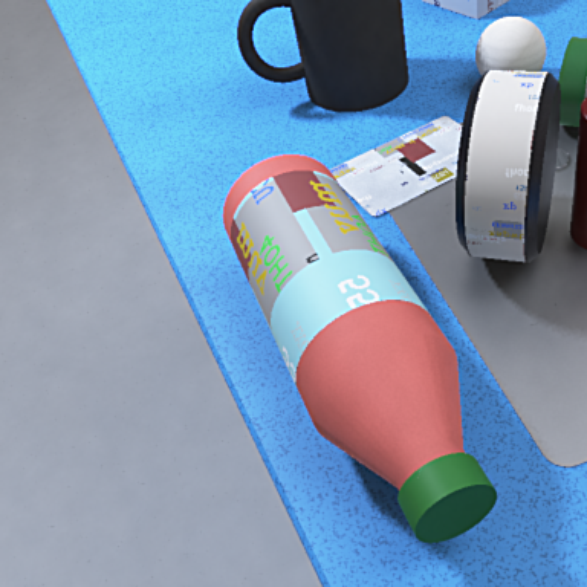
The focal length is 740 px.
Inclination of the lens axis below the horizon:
44°
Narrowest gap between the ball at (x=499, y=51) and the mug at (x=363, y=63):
4.5 centimetres
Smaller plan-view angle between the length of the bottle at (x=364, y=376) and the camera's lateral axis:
71°
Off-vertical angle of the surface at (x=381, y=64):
0°
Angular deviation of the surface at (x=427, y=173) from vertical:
90°
